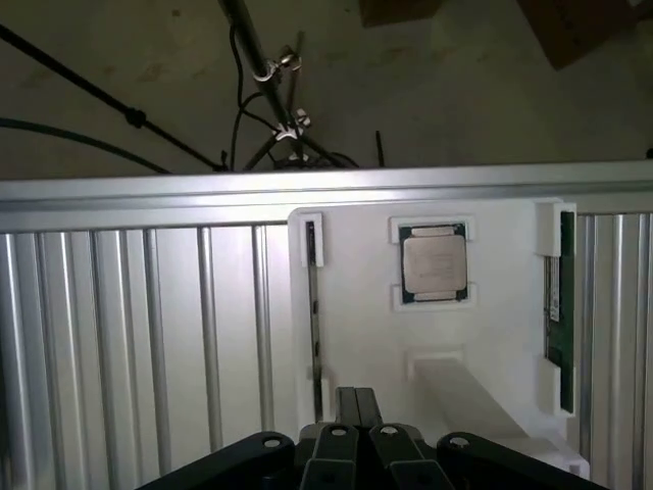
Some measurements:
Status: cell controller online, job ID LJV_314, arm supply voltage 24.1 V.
(1) Give the depth of the ram at x=556, y=305 relative to the camera.
Solution: 26.8 centimeters
(2) Distance of point x=157, y=413 from the lens?
Solution: 29.5 centimeters
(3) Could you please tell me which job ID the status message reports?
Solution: The reported job ID is LJV_314.
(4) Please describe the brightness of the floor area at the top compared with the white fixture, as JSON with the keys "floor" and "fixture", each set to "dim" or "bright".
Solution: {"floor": "dim", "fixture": "bright"}
(5) Where along the depth axis is the ribbed aluminium table at x=133, y=337, counting from the camera?
Solution: 29.0 centimeters
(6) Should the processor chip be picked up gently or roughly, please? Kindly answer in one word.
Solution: Gently
(7) Tell which is farther away: point x=621, y=111 or the thin dark strip at x=311, y=305.
Solution: point x=621, y=111
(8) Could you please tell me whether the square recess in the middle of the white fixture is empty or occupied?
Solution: It is occupied by a square silver processor chip.
